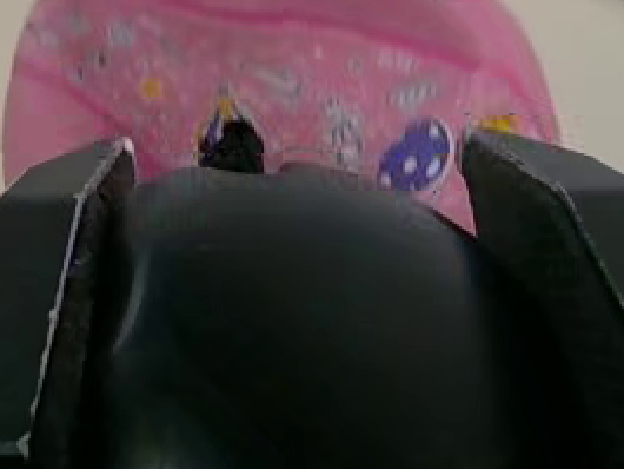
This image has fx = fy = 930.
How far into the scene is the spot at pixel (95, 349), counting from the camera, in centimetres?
6.8 cm
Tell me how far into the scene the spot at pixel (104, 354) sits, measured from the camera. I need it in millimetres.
67 mm
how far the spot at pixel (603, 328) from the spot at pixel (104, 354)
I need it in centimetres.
3.5 cm
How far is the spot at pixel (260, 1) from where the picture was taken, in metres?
0.264 m
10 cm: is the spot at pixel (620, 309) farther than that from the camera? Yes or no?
no
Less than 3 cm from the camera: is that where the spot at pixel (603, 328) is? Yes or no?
no
